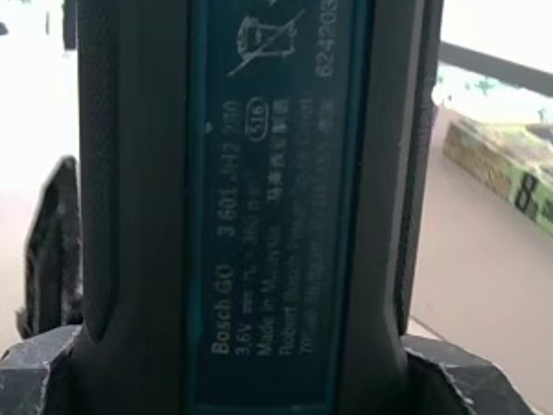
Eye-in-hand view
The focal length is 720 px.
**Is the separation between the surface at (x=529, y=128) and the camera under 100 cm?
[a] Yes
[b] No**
[a]

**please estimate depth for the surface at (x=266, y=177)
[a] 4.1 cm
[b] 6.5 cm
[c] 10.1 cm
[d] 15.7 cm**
[b]

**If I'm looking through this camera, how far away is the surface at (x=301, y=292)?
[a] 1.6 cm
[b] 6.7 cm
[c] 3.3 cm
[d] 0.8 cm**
[b]

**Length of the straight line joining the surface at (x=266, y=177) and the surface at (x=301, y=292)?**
1.1 cm.

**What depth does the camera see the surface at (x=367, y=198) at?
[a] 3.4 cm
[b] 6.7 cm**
[b]

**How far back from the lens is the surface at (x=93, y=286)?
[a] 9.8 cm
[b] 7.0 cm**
[b]

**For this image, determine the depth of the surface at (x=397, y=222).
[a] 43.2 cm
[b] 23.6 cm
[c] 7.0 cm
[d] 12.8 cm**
[c]

